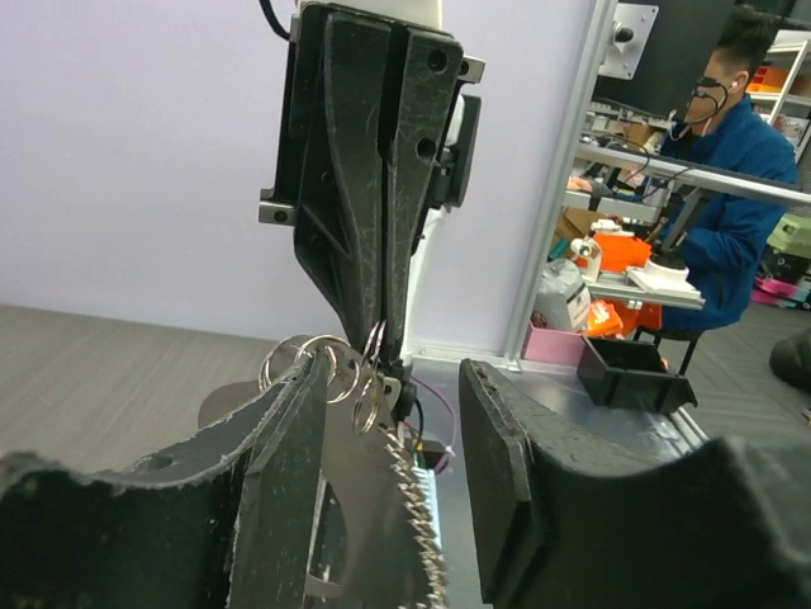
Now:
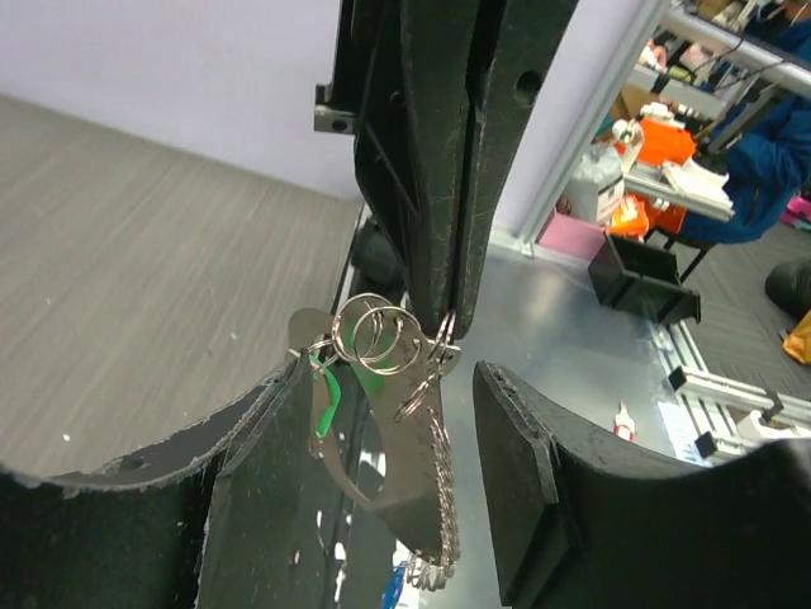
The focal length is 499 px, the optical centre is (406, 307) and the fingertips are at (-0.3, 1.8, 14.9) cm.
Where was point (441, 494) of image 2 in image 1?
[426, 556]
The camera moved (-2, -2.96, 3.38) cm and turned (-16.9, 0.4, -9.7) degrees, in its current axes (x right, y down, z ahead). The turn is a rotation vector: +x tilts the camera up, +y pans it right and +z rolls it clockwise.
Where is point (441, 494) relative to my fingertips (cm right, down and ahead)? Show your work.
In image 1: (426, 556)
Lens distortion: small
Without the rotation = (426, 556) rotated by (16.9, -0.4, 9.7) degrees = (394, 392)
Shift in y = 392 - 494 = -102 px
Pixels from centre = 392 - 307 = 85 px
Depth = (focal length · move down - pixels from centre · move ahead) / shift = (499 · (-2.96) - 85 · 3.38) / (-102) = (-1477.04 - 287.3) / (-102) = -1764.34 / (-102) = 17.3 cm
Right of the camera = (x - centre x) · depth / focal length = (441 - 406) · 17.3 / 499 = 1.2 cm
Down from the camera = (y - centre y) · depth / focal length = (494 - 307) · 17.3 / 499 = 6.5 cm
From the fingertips = (right, down, depth) - fingertips = (1.2, 6.5, 17.3) - (-0.3, 1.8, 14.9) = (1.5, 4.7, 2.4) cm
Would closing now pinch that exact spot? no
